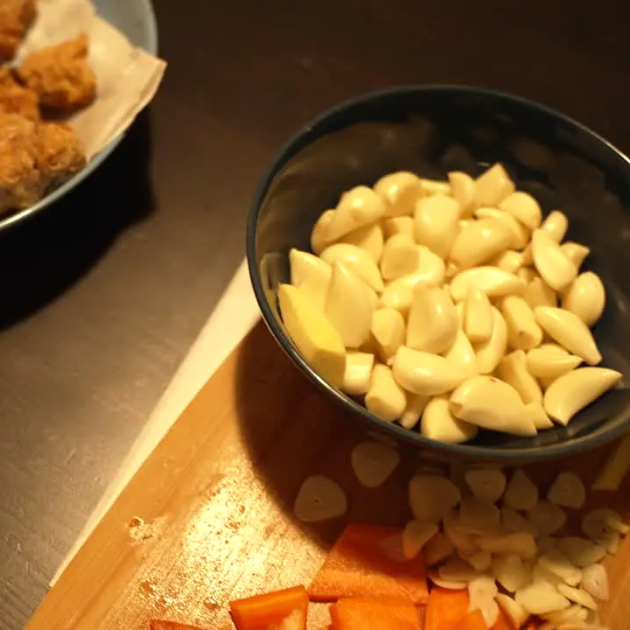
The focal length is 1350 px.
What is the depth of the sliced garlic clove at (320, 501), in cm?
53.9
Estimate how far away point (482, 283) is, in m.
0.541
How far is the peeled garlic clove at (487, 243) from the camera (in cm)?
54.9
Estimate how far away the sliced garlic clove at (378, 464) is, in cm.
54.6
